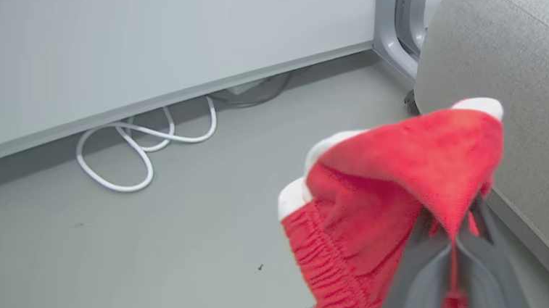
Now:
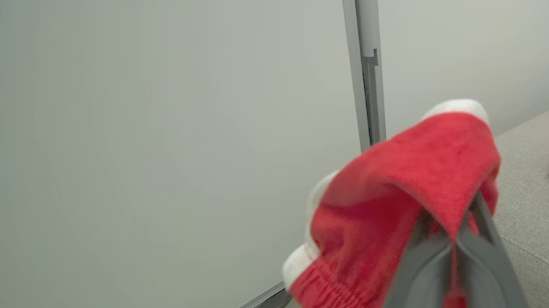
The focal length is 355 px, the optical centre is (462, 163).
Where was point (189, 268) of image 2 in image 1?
[161, 3]
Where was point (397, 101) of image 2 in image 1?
out of view
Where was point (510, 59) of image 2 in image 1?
out of view
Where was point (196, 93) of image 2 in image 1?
out of view
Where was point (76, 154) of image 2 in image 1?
out of view
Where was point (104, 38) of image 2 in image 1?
out of view
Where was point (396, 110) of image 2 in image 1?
out of view
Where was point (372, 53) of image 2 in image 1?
out of view
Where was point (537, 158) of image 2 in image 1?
out of view
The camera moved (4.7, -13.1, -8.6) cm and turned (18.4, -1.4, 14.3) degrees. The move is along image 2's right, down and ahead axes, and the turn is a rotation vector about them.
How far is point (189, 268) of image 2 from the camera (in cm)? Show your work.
Match in image 1: (161, 3)
Lens distortion: too large to triangulate
Estimated depth ~ 56.8 cm
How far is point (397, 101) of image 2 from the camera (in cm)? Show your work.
Match in image 1: out of view, so can't triangulate
Estimated depth ~ 80.7 cm
